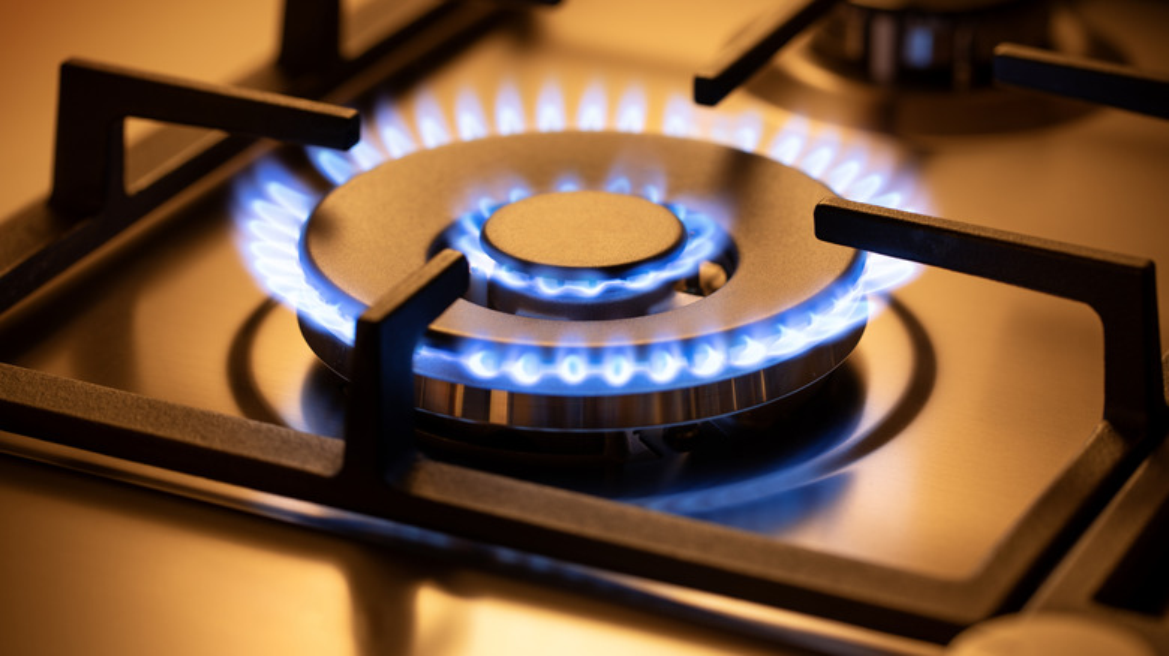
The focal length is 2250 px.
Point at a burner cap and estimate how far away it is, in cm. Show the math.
Pixel: (583, 235)
Edges: (481, 235), (685, 234)
Size in pixels = √((685 − 481)² + (235 − 234)²) = 204 px
True size ≈ 4.6 cm
Depth = focal length × true size / size in pixels = 2250 × 4.6 / 204 = 50.7 cm
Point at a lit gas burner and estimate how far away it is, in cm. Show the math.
Pixel: (583, 262)
Edges: (251, 244), (907, 276)
Size in pixels = √((907 − 251)² + (276 − 244)²) = 657 px
True size ≈ 14.5 cm
Depth = focal length × true size / size in pixels = 2250 × 14.5 / 657 = 49.7 cm
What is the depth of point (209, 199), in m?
0.57
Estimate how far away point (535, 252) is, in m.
0.49
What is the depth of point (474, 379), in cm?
45.1
